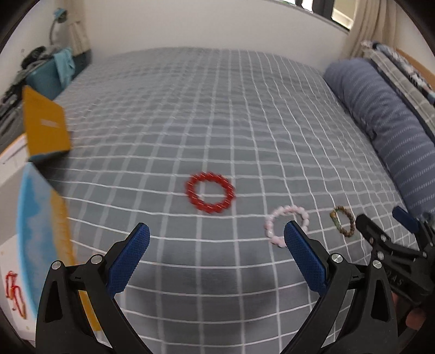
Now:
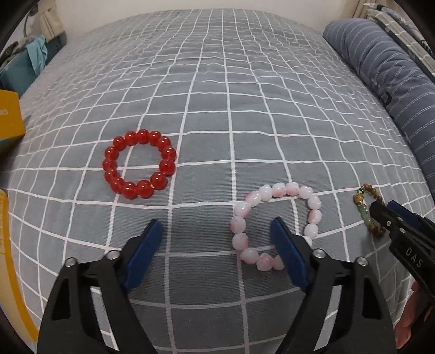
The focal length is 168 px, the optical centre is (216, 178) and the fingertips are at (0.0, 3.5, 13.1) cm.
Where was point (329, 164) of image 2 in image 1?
[315, 195]
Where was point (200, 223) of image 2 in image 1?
[250, 224]
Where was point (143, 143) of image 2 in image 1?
[211, 181]
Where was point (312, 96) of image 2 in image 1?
[309, 146]
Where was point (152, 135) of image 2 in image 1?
[217, 176]
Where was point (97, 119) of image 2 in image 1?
[165, 156]
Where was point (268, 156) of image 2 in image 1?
[281, 192]
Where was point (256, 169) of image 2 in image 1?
[275, 198]
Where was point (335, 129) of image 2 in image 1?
[322, 172]
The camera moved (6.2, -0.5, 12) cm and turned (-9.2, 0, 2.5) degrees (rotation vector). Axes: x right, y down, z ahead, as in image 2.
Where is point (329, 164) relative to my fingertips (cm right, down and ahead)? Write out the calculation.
In image 1: (315, 195)
Lens distortion: too large to triangulate
Estimated depth ~ 14.9 cm
Right of the camera ~ 12.0 cm
Down from the camera ~ -1.6 cm
From the fingertips = (right, down, depth) - fingertips = (12.0, -1.6, 14.9) - (0.0, 3.5, 13.1) = (12.0, -5.1, 1.8) cm
Would the fingertips close on that exact spot? no
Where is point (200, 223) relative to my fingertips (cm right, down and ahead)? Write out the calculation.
In image 1: (250, 224)
Lens distortion: too large to triangulate
Estimated depth ~ 11.5 cm
Right of the camera = (x - centre x) * depth / focal length = (200 - 216) * 11.5 / 168 = -1.1 cm
Down from the camera = (y - centre y) * depth / focal length = (223 - 178) * 11.5 / 168 = 3.1 cm
From the fingertips = (right, down, depth) - fingertips = (-1.1, 3.1, 11.5) - (0.0, 3.5, 13.1) = (-1.1, -0.4, -1.6) cm
Would the fingertips close on that exact spot? yes
